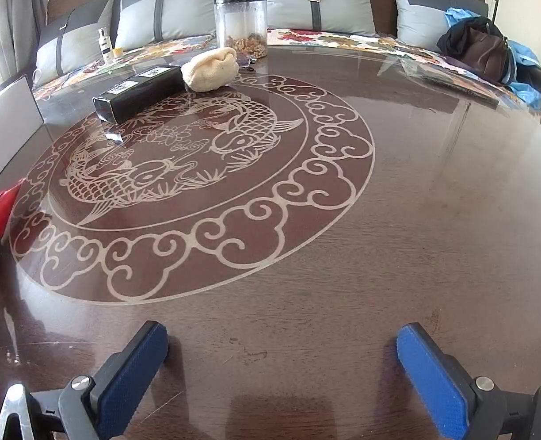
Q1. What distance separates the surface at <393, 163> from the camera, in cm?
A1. Seen from the camera, the surface at <393, 163> lies at a depth of 19.3 cm.

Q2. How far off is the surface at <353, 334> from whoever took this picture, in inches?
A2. Along the camera's viewing axis, the surface at <353, 334> is 4.3 in out.

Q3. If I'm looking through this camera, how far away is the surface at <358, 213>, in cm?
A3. The distance from the camera to the surface at <358, 213> is 15.8 cm.

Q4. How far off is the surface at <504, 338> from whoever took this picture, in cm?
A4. From the lens, the surface at <504, 338> is about 9.7 cm away.

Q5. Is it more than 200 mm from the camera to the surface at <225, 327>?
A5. no

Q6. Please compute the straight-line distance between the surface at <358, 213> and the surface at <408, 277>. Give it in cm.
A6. The vector from the surface at <358, 213> to the surface at <408, 277> has a length of 4.9 cm.

